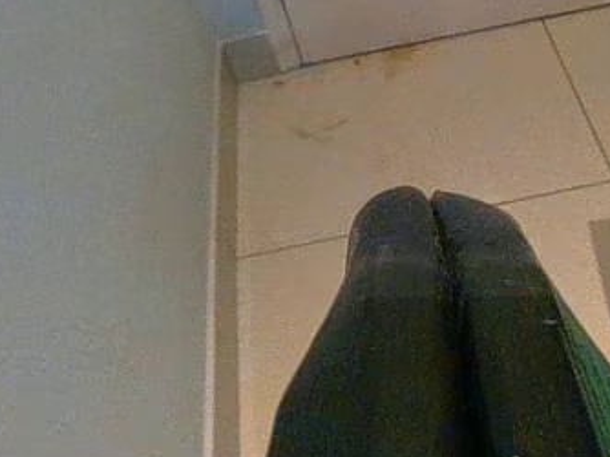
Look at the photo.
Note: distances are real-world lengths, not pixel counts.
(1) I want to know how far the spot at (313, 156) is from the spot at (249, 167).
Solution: About 98 mm.
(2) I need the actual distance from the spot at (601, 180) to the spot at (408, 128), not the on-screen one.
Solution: About 288 mm.
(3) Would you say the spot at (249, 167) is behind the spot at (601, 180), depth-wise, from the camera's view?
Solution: Yep.
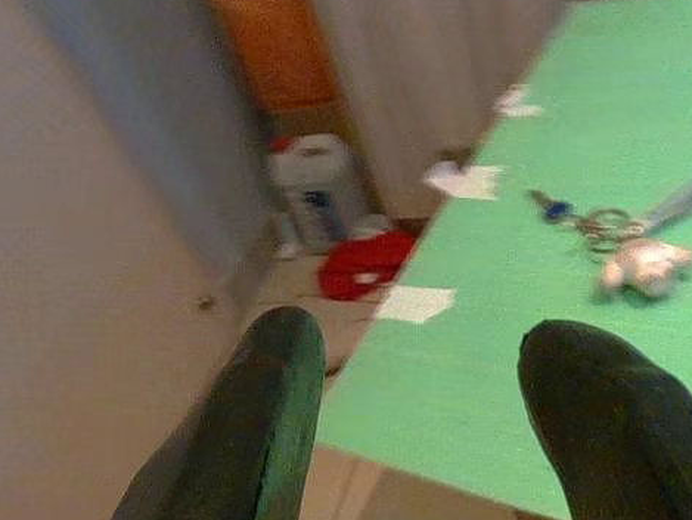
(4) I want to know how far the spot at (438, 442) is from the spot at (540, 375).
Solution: About 226 mm.
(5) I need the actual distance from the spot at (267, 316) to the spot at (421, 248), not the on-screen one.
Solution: About 348 mm.
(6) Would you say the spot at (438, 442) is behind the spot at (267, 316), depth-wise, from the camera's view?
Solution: Yep.
